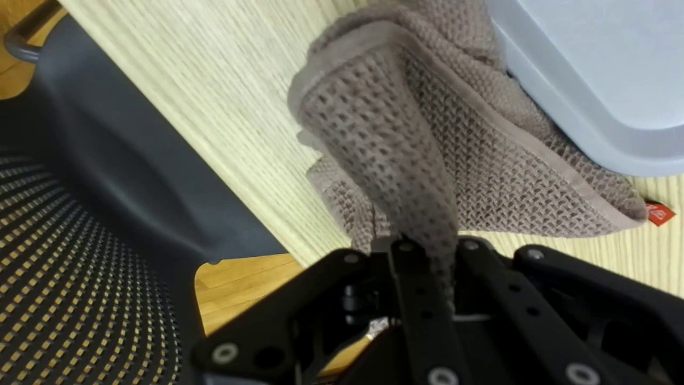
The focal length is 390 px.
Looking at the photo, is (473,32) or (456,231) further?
(473,32)

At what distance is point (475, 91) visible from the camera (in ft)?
0.52

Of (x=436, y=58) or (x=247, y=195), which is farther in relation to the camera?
(x=247, y=195)

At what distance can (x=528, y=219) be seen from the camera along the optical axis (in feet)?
0.67

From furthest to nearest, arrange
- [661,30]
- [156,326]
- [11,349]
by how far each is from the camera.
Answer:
[156,326] > [11,349] > [661,30]

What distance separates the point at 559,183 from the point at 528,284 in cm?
11.0

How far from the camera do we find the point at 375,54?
0.13m

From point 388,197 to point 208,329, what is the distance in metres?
1.65

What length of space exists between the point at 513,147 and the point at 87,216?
571 millimetres

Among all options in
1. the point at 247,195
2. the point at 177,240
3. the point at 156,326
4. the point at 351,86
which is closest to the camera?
the point at 351,86

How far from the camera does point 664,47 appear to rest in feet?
0.58

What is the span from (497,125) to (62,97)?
0.55m

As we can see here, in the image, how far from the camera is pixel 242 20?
0.574ft

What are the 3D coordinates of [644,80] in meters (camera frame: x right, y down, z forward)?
(0.144, -0.052, 0.188)

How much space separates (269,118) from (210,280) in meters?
1.33

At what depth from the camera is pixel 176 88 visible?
0.20m

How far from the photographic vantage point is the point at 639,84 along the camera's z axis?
18.9cm

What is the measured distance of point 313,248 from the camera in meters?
0.27

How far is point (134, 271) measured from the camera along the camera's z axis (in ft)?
1.84

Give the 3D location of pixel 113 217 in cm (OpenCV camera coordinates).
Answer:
(-34.6, 4.4, 58.2)

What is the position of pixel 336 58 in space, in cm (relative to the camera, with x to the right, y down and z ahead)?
(-0.3, -4.2, 12.7)

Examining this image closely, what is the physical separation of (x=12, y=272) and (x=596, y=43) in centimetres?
54.2
